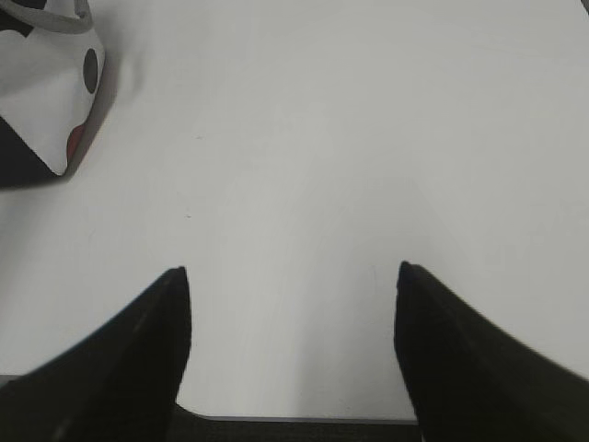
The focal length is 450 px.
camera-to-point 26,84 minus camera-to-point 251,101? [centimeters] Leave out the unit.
-8.0
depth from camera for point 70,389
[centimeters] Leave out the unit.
6.8
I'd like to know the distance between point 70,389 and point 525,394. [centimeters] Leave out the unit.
6.7
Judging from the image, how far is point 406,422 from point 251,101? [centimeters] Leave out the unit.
34.2
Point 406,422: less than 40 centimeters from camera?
Yes.
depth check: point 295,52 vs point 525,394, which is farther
point 295,52
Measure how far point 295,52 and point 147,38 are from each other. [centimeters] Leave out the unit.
20.0
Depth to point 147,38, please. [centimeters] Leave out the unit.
58.3
